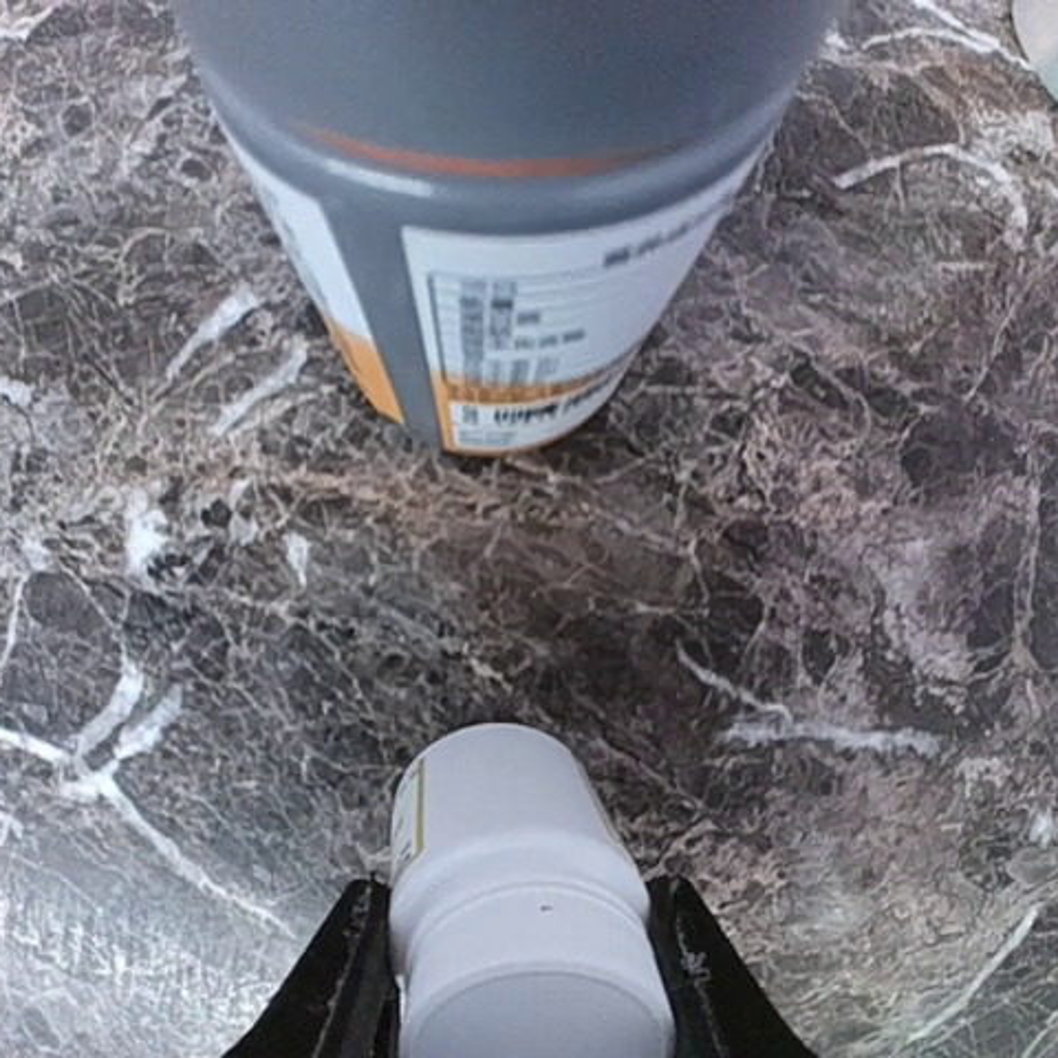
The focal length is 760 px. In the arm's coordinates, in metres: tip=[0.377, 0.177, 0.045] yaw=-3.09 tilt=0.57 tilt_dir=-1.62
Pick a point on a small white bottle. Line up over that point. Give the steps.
Small white bottle: at (519, 884)
Where the gripper would land: (517, 914)
Offset right in the picture: about -0.001 m
Offset up in the picture: about 0.012 m
Picture right, in the arm's axes = (cos(yaw), sin(yaw)) = (cos(-3.09), sin(-3.09)) = (-0.999, -0.052)
Picture up, in the arm's axes = (-sin(yaw), cos(yaw)) = (0.052, -0.999)
Move = offset right * picture right + offset up * picture up = -0.001 * (-0.999, -0.052) + 0.012 * (0.052, -0.999) = (0.002, -0.012) m
Goal = tip + move = (0.377, 0.177) + (0.002, -0.012) = (0.379, 0.165) m
Distance to move = sqrt(0.002^2 + (-0.012)^2) = 0.012 m
Lined up to begin with (within 0.02 m)? 0.012 < 0.02, so yes
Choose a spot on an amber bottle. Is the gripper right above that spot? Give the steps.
Amber bottle: at (492, 199)
Where the gripper would land: (517, 914)
Offset right in the picture: about -0.006 m
Offset up in the picture: about 0.067 m
Picture right, in the arm's axes = (cos(yaw), sin(yaw)) = (cos(-3.09), sin(-3.09)) = (-0.999, -0.052)
Picture up, in the arm's axes = (-sin(yaw), cos(yaw)) = (0.052, -0.999)
Move = offset right * picture right + offset up * picture up = -0.006 * (-0.999, -0.052) + 0.067 * (0.052, -0.999) = (0.009, -0.067) m
Goal = tip + move = (0.377, 0.177) + (0.009, -0.067) = (0.386, 0.110) m
Distance to move = sqrt(0.009^2 + (-0.067)^2) = 0.068 m
Lined up (within 0.02 m)? 0.068 >= 0.02, so no
